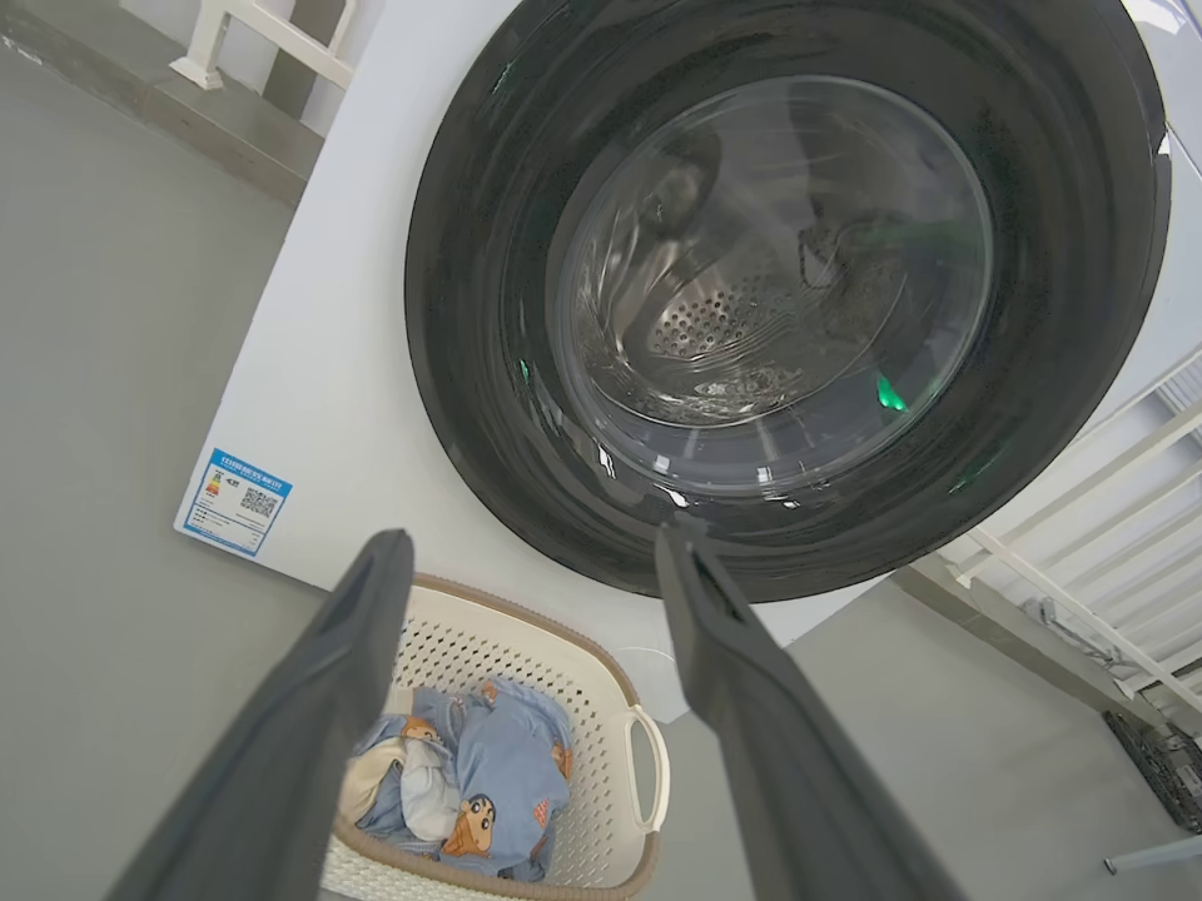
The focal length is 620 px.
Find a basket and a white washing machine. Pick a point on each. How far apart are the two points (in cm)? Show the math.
Basket: at (478, 640), depth ≈ 57.1 cm
White washing machine: at (723, 254), depth ≈ 44.1 cm
Offset in the image plane ≈ 37.0 cm
Depth offset = 57.1 − 44.1 = 13.0 cm
Total distance = √(offset in the image plane² + depth offset²) = √(37.0² + 13.0²) = 39.2 cm
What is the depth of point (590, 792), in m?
0.543
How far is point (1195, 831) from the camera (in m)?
1.571
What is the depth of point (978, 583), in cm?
172.2
